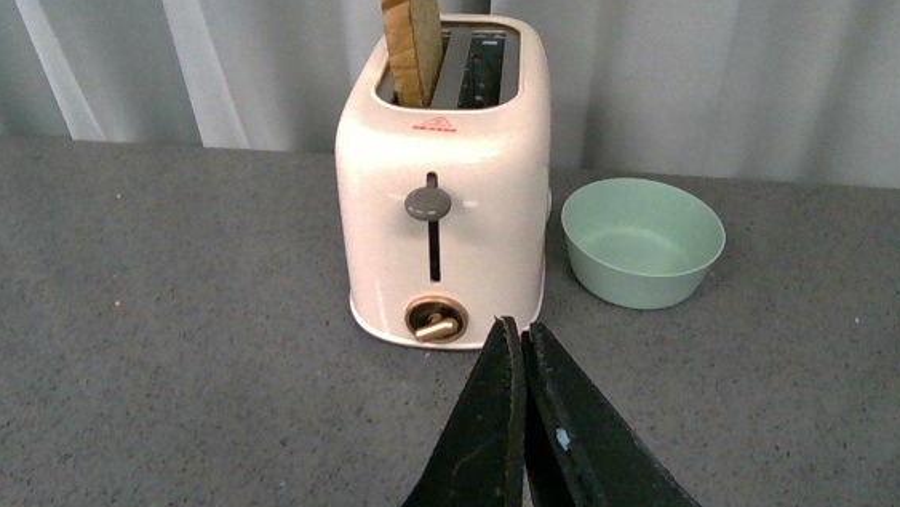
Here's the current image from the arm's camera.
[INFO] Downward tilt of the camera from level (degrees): 38
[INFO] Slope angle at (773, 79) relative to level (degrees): 88
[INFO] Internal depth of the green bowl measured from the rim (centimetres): 5
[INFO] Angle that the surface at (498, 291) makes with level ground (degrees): 89
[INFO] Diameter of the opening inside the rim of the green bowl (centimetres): 12
